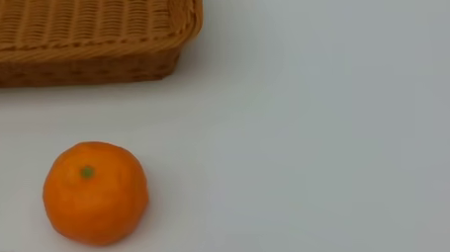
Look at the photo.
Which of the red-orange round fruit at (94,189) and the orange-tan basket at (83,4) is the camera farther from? the orange-tan basket
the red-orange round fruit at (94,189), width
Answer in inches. 2.8 inches
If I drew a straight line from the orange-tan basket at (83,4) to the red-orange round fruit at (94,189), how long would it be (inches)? 10.8 inches
